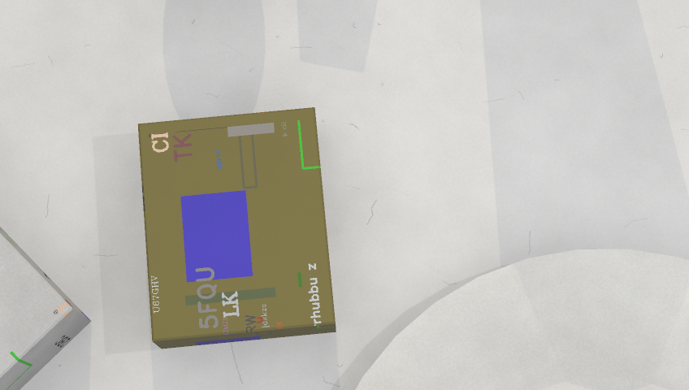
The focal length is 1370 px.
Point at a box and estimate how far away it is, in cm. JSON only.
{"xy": [235, 228], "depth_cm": 53.9}
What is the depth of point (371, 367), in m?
0.538
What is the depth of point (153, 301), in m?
0.533
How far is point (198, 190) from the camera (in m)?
0.542
